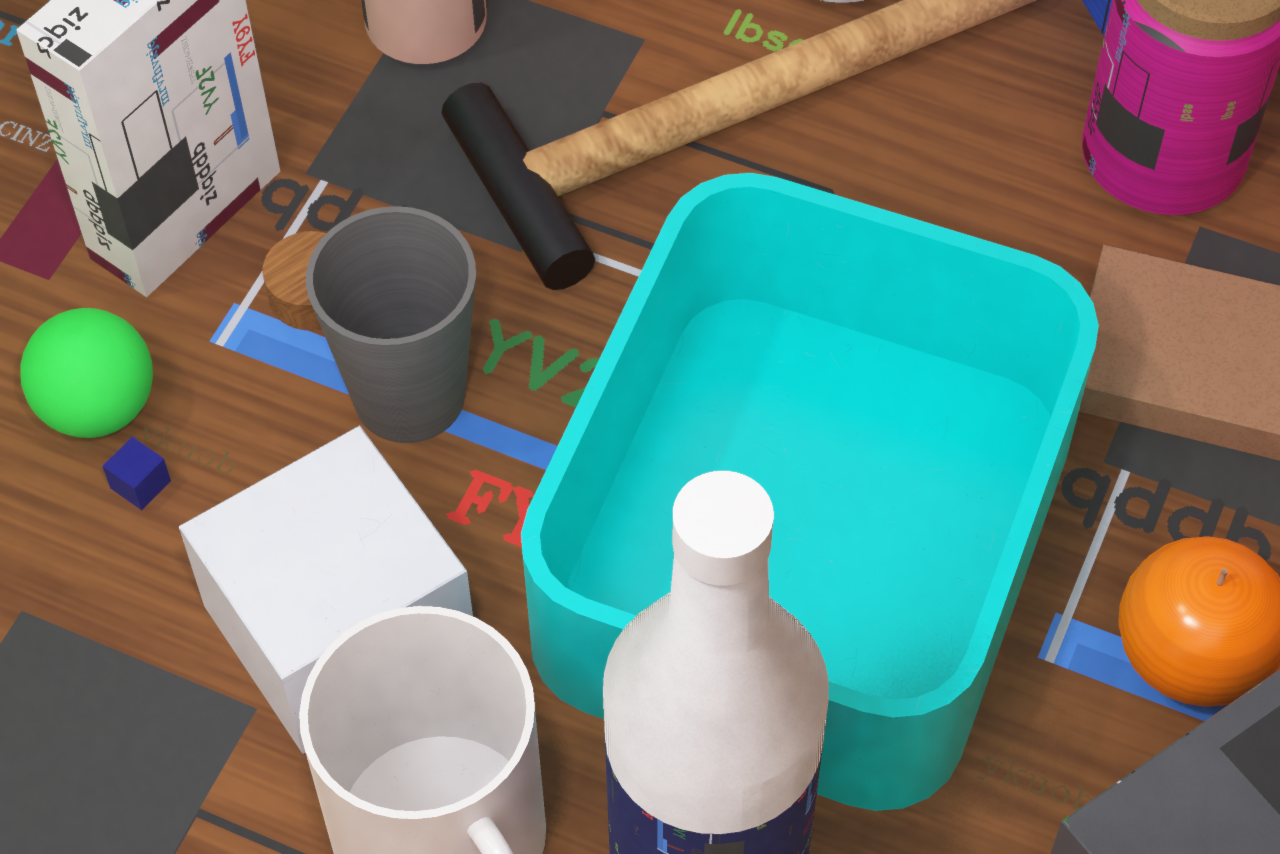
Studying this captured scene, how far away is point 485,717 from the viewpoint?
1019 millimetres

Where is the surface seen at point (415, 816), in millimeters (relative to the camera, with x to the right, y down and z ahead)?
(-80, 139, 910)

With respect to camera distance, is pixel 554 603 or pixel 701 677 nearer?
pixel 701 677

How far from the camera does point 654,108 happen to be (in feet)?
3.915

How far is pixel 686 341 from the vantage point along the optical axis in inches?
45.27

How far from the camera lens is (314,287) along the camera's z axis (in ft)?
3.476

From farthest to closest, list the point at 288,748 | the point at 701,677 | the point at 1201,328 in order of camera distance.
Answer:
1. the point at 1201,328
2. the point at 288,748
3. the point at 701,677

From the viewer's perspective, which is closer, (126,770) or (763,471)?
(126,770)

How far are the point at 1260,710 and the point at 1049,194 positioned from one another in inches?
12.33

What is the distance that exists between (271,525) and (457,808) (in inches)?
6.66

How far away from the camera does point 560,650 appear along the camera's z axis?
101.8 cm

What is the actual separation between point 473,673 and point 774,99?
1.176 feet

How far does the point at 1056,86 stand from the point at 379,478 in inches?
16.15

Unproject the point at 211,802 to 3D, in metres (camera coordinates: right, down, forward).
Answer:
(-0.174, 0.153, 1.035)

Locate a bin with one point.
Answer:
(849, 443)

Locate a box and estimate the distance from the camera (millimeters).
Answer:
[151, 123], 1095 millimeters

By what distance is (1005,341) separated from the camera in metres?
1.116

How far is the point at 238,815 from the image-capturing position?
40.61 inches

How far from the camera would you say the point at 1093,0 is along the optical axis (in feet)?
4.089
